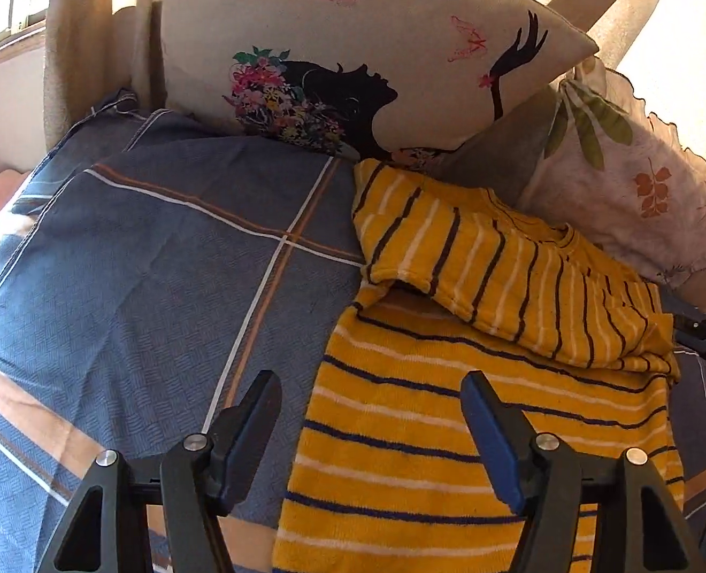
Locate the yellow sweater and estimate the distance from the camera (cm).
<418, 424>, 17.4 centimeters
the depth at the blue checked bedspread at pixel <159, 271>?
around 20.7 centimeters
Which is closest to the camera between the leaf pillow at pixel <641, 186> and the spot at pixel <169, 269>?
the spot at pixel <169, 269>
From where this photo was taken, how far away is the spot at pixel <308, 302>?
around 22.4 centimeters
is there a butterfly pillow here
yep
